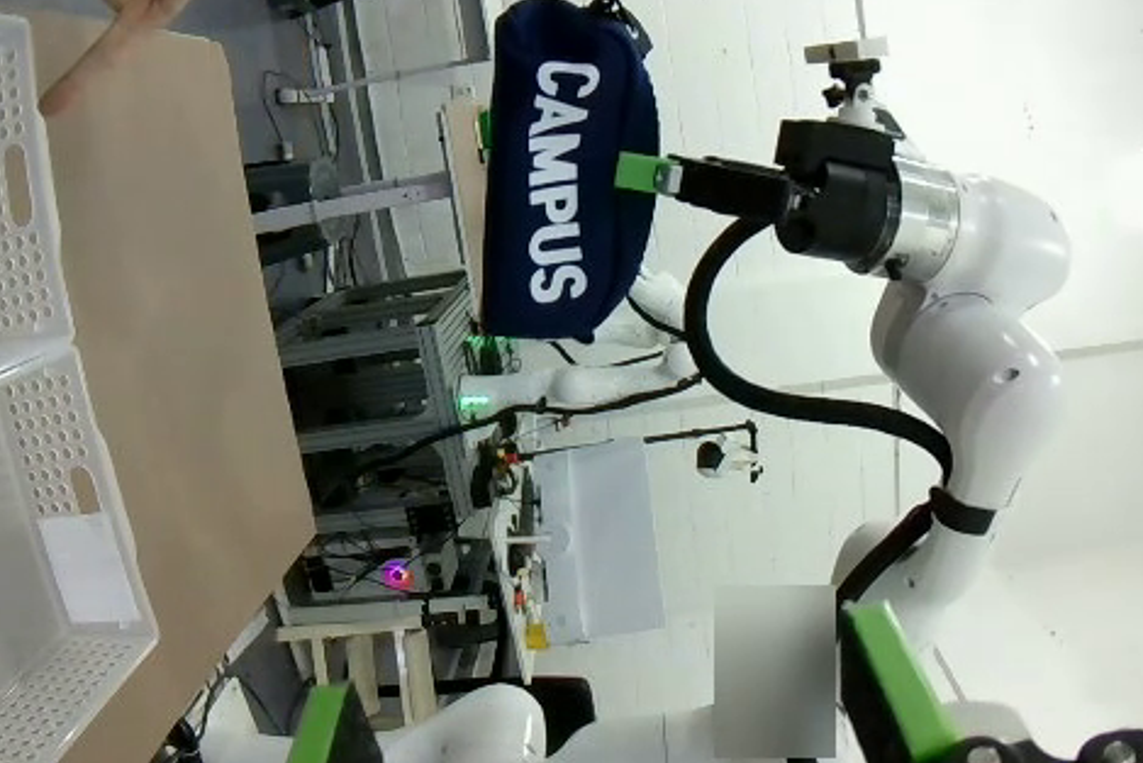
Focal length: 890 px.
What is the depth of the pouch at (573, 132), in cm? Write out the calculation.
Real span ≈ 20.2 cm
Edges: (564, 339), (580, 6)
Apparent span = √((580 - 564)² + (339 - 6)²) = 333 px
Depth = focal length × real span / apparent span = 890 × 20.2 / 333 = 54.0 cm
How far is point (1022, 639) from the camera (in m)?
4.046
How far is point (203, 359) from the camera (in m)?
0.816
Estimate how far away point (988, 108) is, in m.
3.893
